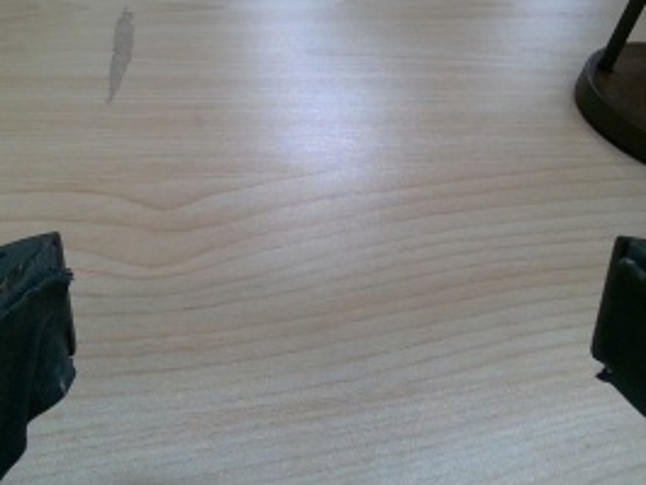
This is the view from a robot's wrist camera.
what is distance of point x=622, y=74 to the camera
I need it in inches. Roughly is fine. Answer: Maybe 10 in.
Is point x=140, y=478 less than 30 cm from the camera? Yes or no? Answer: Yes.
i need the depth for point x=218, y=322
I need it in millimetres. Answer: Somewhere near 144 mm.
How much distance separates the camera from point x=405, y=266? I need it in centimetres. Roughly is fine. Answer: Roughly 17 cm.
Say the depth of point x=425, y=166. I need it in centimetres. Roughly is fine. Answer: That's 21 cm.
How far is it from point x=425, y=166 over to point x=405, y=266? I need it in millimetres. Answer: Approximately 54 mm.
